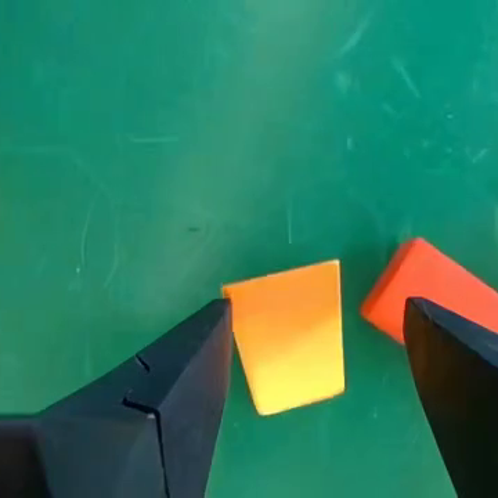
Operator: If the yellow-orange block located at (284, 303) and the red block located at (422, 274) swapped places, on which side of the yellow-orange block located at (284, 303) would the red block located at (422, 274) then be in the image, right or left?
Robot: left
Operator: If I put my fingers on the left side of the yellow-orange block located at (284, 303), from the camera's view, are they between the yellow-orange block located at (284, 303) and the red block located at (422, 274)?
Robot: no
